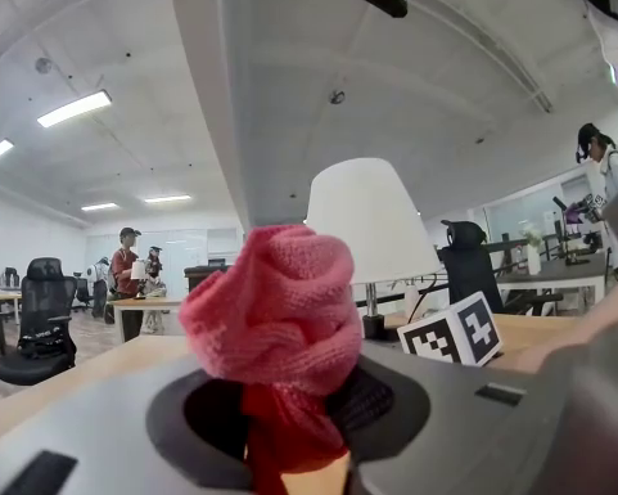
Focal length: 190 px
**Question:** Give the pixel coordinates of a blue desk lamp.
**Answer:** Not in the image

**Question:** The cloth at (276, 315) and point (366, 136): how much farther off is the second one? No need to be exact.
**Answer:** 11 feet

**Question:** Judging from the image, how far is point (335, 142) from point (337, 293)? No need to be exact.
**Answer:** 13 feet

**Question:** Work out how far point (204, 116) is from the camera's viewpoint. No need to be exact.
**Answer:** 4 feet

